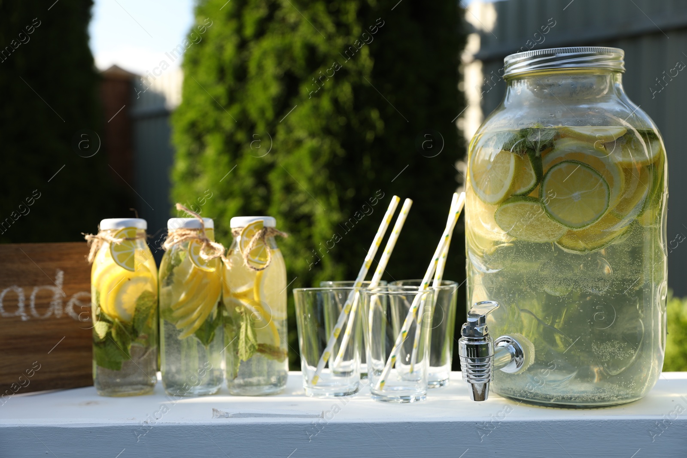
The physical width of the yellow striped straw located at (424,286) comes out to 0.2 in.
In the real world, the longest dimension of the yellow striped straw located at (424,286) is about 8.0 in.
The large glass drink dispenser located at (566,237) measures 6.8 in across.
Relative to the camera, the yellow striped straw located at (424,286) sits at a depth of 33.3 in.
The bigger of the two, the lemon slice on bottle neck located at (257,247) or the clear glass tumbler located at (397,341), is the clear glass tumbler.
